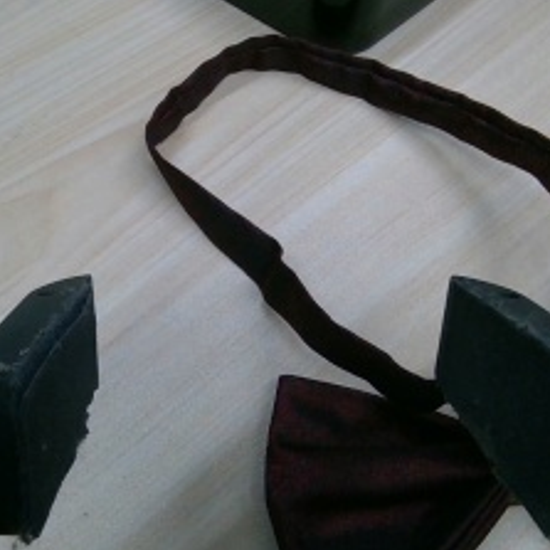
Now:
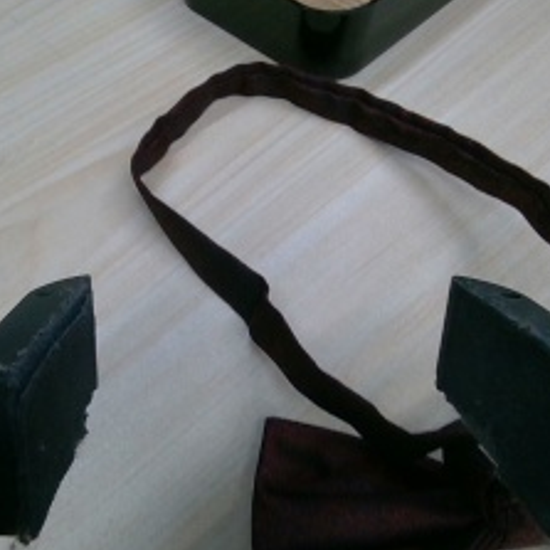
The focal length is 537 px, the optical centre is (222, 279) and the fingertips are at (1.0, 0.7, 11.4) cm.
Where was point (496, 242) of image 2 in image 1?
[511, 210]
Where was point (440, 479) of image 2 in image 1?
[453, 434]
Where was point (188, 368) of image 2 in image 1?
[201, 331]
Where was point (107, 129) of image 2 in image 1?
[122, 102]
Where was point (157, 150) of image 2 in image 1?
[170, 120]
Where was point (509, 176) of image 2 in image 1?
[524, 140]
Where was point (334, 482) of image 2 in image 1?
[348, 437]
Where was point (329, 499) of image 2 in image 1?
[343, 452]
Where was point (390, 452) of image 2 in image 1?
[404, 408]
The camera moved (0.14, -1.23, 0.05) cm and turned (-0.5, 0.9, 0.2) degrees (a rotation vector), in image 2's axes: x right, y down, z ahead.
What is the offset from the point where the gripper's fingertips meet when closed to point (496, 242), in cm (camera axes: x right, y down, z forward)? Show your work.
Match in image 1: (511, 210)
Lens distortion: small
Without the rotation = (511, 210) rotated by (0.5, -0.9, -0.2) degrees = (500, 205)
Shift in y = 205 - 242 = -37 px
Pixels from centre = 205 - 279 = -74 px
Depth = (focal length * move down - pixels from centre * move ahead) / shift = (537 * (-1.23) - (-74) * 0.05) / (-37) = (-660.51 - (-3.7)) / (-37) = -656.81 / (-37) = 17.8 cm
Right of the camera = (x - centre x) * depth / focal length = (496 - 222) * 17.8 / 537 = 9.1 cm
Down from the camera = (y - centre y) * depth / focal length = (242 - 279) * 17.8 / 537 = -1.2 cm
Offset = (right, down, depth) - fingertips = (9.1, -1.2, 17.8) - (1.0, 0.7, 11.4) = (8.1, -1.9, 6.4) cm
Would the fingertips close on that exact spot? no
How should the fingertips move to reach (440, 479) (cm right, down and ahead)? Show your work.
Match in image 1: (453, 434)
Lens distortion: small
Without the rotation = (453, 434) rotated by (0.5, -0.9, -0.2) degrees = (443, 427)
Shift in y = 427 - 479 = -52 px
Pixels from centre = 427 - 279 = 148 px
Depth = (focal length * move down - pixels from centre * move ahead) / shift = (537 * (-1.23) - 148 * 0.05) / (-52) = (-660.51 - 7.4) / (-52) = -667.91 / (-52) = 12.8 cm
Right of the camera = (x - centre x) * depth / focal length = (440 - 222) * 12.8 / 537 = 5.2 cm
Down from the camera = (y - centre y) * depth / focal length = (479 - 279) * 12.8 / 537 = 4.8 cm
Offset = (right, down, depth) - fingertips = (5.2, 4.8, 12.8) - (1.0, 0.7, 11.4) = (4.2, 4.1, 1.4) cm
Would the fingertips close on that exact spot? no
